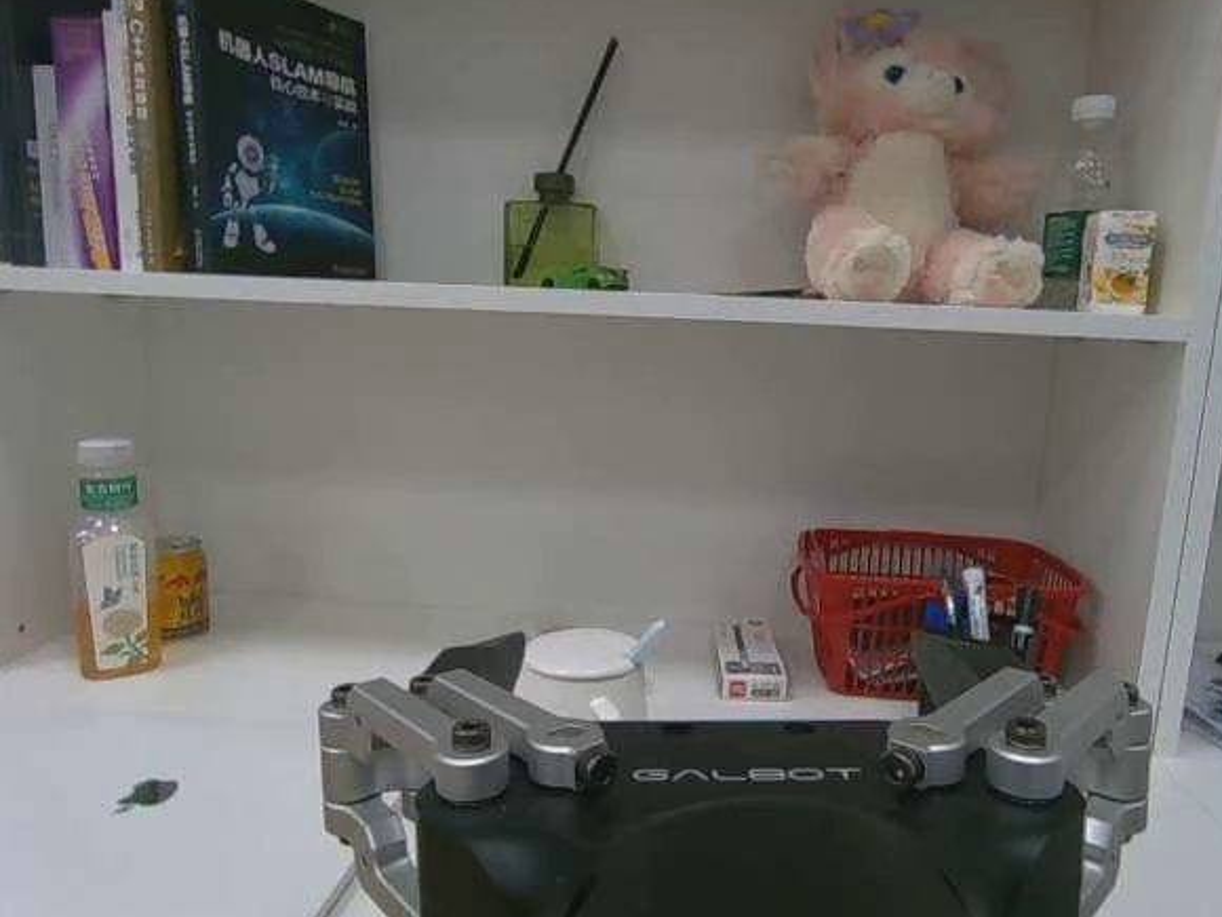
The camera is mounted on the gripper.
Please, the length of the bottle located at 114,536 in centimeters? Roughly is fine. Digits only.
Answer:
20
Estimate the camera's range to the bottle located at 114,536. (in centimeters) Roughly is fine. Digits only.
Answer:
69
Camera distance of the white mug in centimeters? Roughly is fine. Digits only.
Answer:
54
